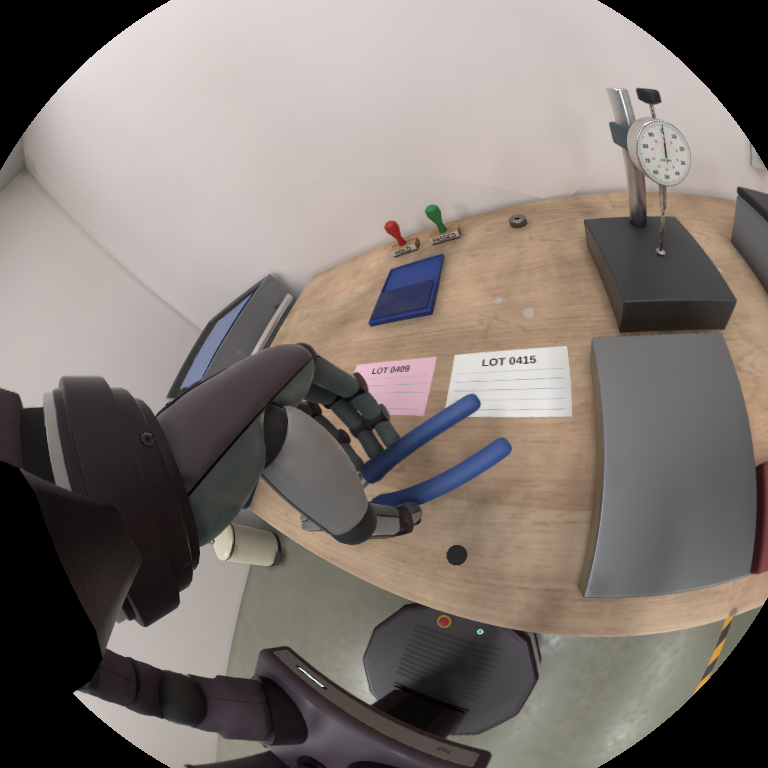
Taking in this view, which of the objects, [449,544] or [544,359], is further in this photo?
[544,359]

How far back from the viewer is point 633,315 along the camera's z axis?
0.163 m

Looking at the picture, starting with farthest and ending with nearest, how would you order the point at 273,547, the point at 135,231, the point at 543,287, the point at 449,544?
the point at 273,547 → the point at 135,231 → the point at 543,287 → the point at 449,544

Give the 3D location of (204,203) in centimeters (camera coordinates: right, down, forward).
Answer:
(-52.8, -53.1, 52.3)

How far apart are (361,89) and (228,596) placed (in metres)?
2.467

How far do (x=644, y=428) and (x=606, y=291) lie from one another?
0.176 meters

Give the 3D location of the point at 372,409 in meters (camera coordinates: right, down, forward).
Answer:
(-0.008, 0.018, 0.184)

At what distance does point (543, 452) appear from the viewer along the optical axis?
0.621ft

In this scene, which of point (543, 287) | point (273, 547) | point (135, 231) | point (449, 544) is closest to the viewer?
point (449, 544)

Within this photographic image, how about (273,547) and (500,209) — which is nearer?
(500,209)

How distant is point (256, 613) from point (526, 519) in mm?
2002

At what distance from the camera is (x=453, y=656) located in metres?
0.478

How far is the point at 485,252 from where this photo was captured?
360 millimetres

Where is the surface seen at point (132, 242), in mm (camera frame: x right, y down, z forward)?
(-1145, -644, 686)

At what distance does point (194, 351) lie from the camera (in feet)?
3.311

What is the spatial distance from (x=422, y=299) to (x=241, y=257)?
703mm

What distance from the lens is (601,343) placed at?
16.7 cm

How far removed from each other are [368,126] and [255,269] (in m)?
0.604

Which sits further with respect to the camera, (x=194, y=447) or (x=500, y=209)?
(x=500, y=209)

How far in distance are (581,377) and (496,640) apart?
2.638ft

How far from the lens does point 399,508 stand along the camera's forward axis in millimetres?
132

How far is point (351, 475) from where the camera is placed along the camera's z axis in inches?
3.64

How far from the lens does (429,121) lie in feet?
0.956
